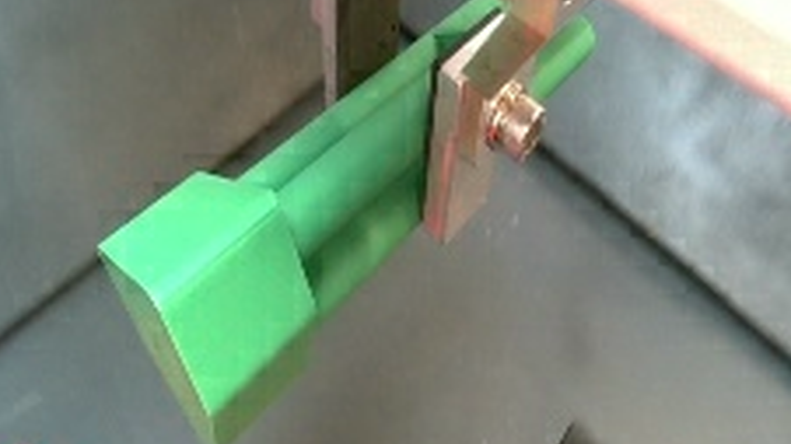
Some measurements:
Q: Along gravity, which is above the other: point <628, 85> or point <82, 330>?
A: Point <628, 85>.
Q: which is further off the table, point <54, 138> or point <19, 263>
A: Point <54, 138>.
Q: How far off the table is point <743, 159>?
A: Approx. 44 millimetres.
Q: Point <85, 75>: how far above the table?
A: Approx. 53 millimetres.
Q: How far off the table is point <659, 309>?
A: Approx. 0 millimetres.
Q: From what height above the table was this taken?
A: Approx. 236 millimetres.
